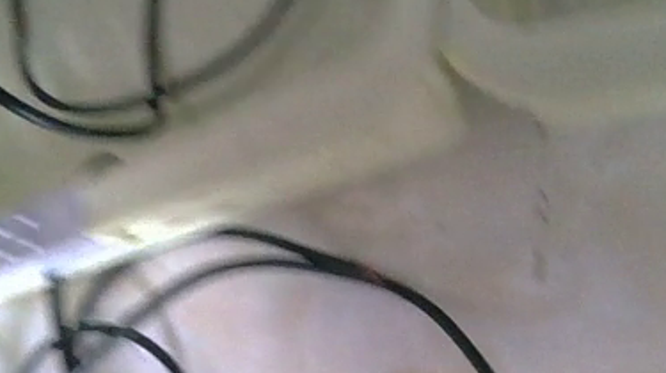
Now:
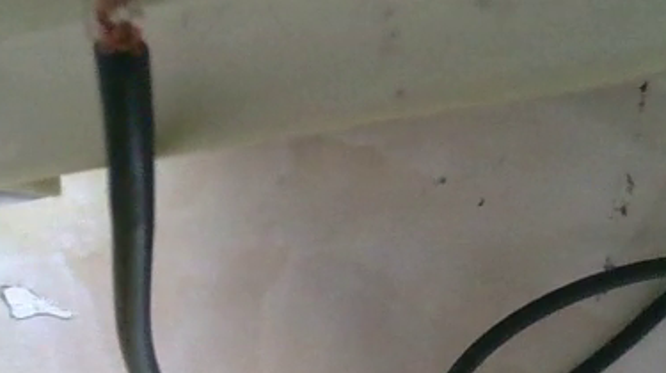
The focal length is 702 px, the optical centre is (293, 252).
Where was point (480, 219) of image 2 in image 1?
[444, 240]
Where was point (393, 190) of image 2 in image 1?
[381, 230]
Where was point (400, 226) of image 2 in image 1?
[390, 254]
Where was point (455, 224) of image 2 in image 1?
[427, 246]
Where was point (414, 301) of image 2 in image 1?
[408, 305]
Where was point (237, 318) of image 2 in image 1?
[289, 337]
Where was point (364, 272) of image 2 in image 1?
[370, 290]
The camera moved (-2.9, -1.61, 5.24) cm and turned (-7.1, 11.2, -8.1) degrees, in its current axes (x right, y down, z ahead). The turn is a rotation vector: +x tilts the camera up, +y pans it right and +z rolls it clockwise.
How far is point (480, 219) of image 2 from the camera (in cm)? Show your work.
Same point in image 1: (444, 240)
Lens distortion: small
Corrected for the turn = (444, 240) rotated by (7.1, -11.2, 8.1) degrees = (312, 165)
Disparity in x = 312 - 480 = -168 px
Pixels from centre = 312 - 293 = 19 px
Depth = (focal length · move right - pixels from centre · move ahead) / disparity = (702 · (-2.9) - 19 · 5.24) / (-168) = (-2035.8 - 99.56) / (-168) = -2135.36 / (-168) = 12.7 cm
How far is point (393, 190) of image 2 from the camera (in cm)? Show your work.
Same point in image 1: (381, 230)
Lens distortion: small
Corrected for the turn = (381, 230) rotated by (7.1, -11.2, 8.1) degrees = (252, 146)
Disparity in x = 252 - 393 = -141 px
Pixels from centre = 252 - 293 = -41 px
Depth = (focal length · move right - pixels from centre · move ahead) / disparity = (702 · (-2.9) - (-41) · 5.24) / (-141) = (-2035.8 - (-214.84)) / (-141) = -1820.96 / (-141) = 12.9 cm
